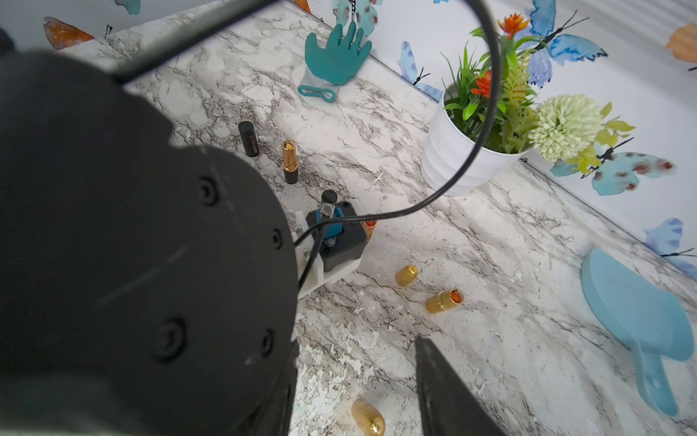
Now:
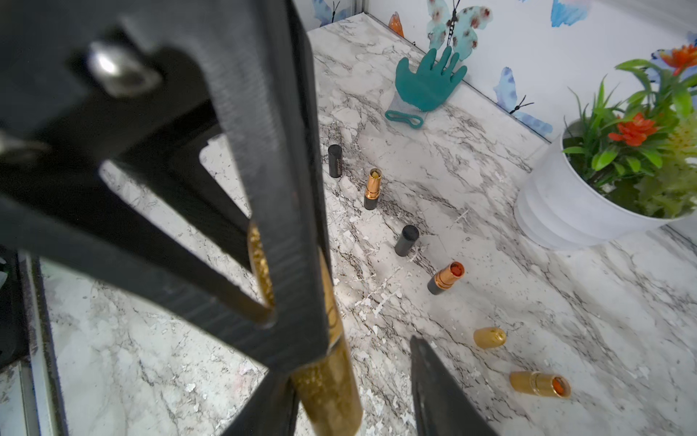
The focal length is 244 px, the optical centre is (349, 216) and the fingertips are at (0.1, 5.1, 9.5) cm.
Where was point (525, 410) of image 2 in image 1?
[439, 326]
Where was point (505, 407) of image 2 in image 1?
[423, 328]
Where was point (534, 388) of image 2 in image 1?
[441, 305]
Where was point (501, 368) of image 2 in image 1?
[418, 299]
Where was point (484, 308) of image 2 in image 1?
[402, 253]
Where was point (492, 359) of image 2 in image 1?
[411, 292]
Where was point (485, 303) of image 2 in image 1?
[402, 249]
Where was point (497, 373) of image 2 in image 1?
[416, 303]
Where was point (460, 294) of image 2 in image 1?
[381, 246]
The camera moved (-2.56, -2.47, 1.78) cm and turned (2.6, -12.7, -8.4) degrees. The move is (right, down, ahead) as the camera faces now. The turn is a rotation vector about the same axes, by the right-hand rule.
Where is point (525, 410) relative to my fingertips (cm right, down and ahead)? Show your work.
In image 1: (439, 326)
Lens distortion: small, but non-square pixels can throw off triangulation
Estimated depth ~ 24.6 cm
Right of the camera ~ 17.7 cm
Down from the camera ~ 18.3 cm
Offset = (right, down, depth) - fingertips = (17.7, 18.3, 24.6) - (0.1, 5.1, 9.5) = (17.6, 13.2, 15.1) cm
Between the fingers? no
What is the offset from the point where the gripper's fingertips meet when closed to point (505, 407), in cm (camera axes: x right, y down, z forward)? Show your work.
In image 1: (423, 328)
Lens distortion: small, but non-square pixels can throw off triangulation
Estimated depth ~ 24.6 cm
Right of the camera ~ 15.6 cm
Down from the camera ~ 18.0 cm
Offset = (right, down, depth) - fingertips = (15.6, 18.0, 24.6) - (0.1, 5.1, 9.5) = (15.5, 12.9, 15.1) cm
Between the fingers? no
